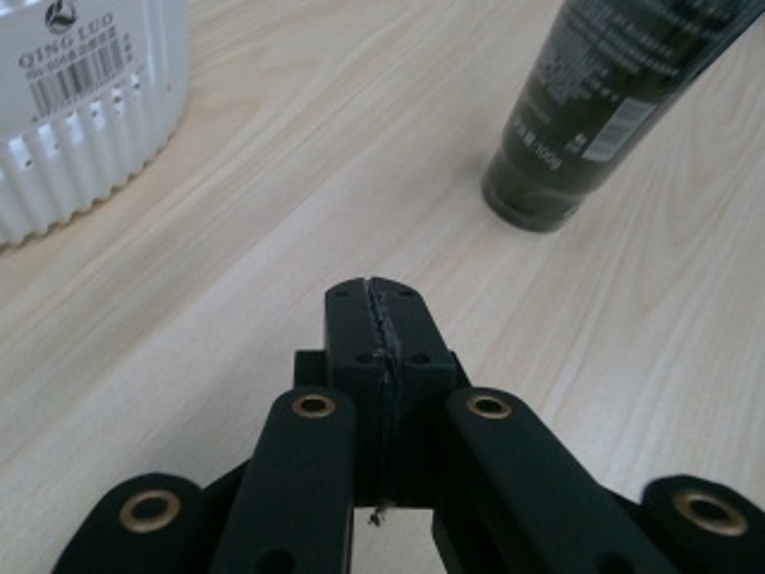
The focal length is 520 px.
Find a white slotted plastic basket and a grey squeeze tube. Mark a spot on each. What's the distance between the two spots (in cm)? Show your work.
White slotted plastic basket: at (1, 104), depth ≈ 12.2 cm
Grey squeeze tube: at (629, 49), depth ≈ 13.1 cm
Difference in the image plane ≈ 15.5 cm
Depth difference = 13.1 − 12.2 = 0.9 cm
Straight-line distance = √(difference in the image plane² + depth difference²) = √(15.5² + 0.9²) = 15.5 cm
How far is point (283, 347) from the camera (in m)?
0.16
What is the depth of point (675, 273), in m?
0.20
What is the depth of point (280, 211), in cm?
18.7
